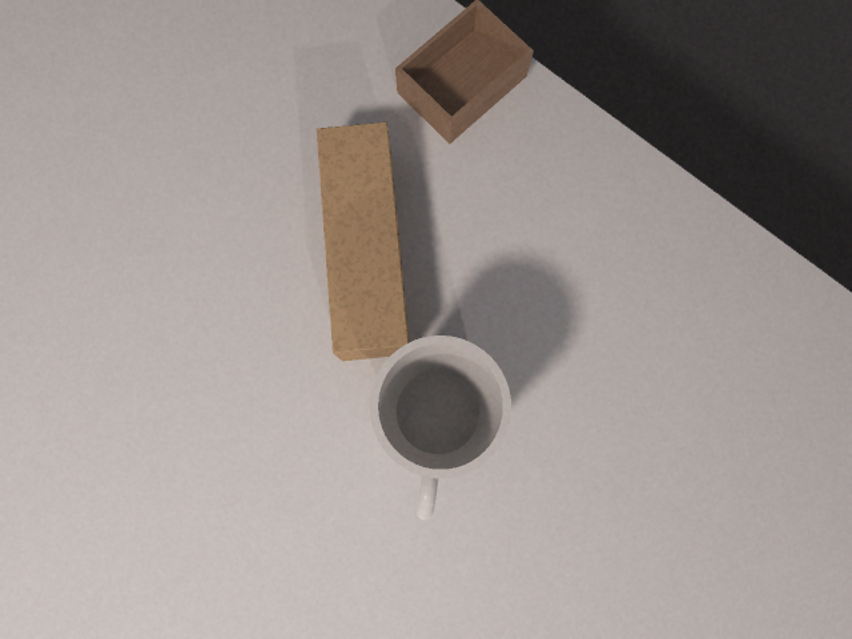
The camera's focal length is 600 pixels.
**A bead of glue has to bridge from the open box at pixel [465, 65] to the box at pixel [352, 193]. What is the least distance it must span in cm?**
4 cm

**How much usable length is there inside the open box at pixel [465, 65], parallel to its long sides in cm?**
8 cm

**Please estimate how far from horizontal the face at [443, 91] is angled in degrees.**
0°

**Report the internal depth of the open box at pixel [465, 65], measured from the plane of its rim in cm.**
3 cm

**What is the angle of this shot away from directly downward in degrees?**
11°

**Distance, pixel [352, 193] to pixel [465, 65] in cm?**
15 cm

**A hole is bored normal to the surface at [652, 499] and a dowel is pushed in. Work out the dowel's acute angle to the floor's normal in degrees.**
0°

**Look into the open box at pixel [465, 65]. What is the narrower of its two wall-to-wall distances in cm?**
5 cm

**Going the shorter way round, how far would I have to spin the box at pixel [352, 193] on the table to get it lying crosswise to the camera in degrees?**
84°

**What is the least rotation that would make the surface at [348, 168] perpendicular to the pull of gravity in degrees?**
0°

